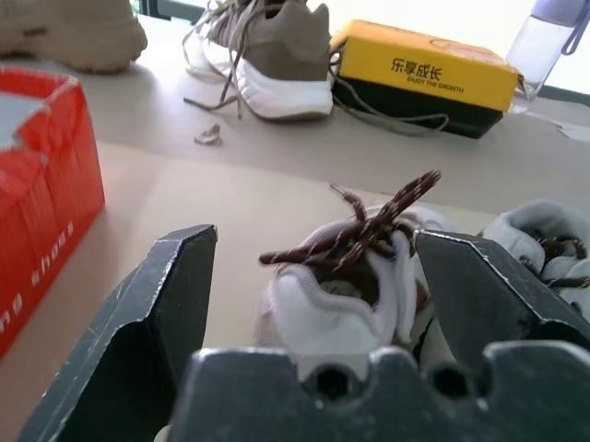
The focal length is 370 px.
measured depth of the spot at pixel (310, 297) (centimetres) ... 13
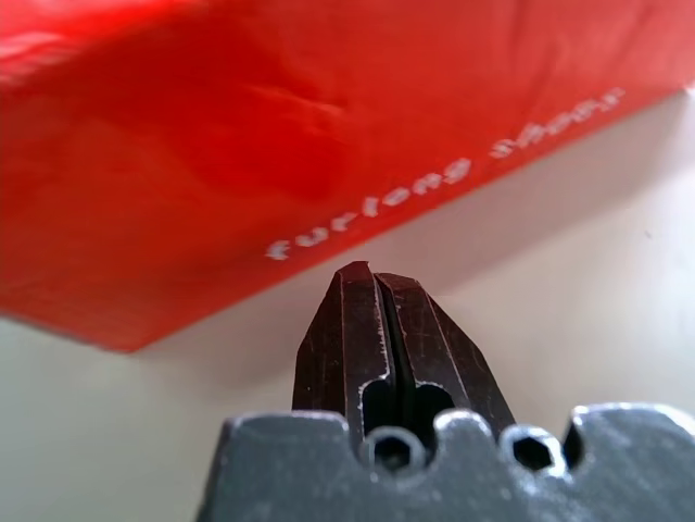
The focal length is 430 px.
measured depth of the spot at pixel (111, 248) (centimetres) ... 8
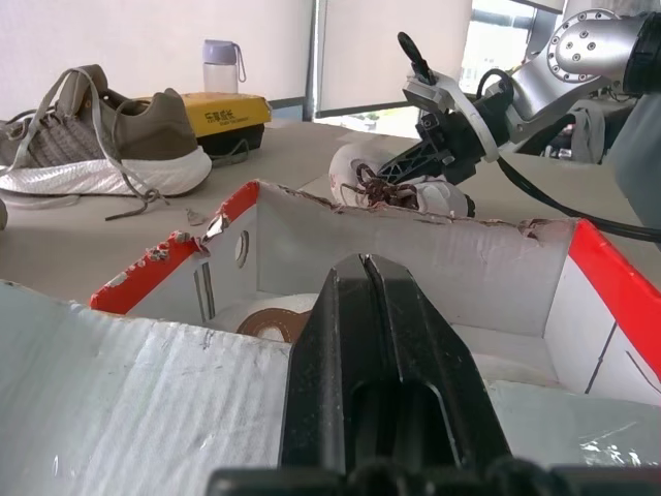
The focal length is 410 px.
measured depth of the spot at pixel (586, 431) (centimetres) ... 9
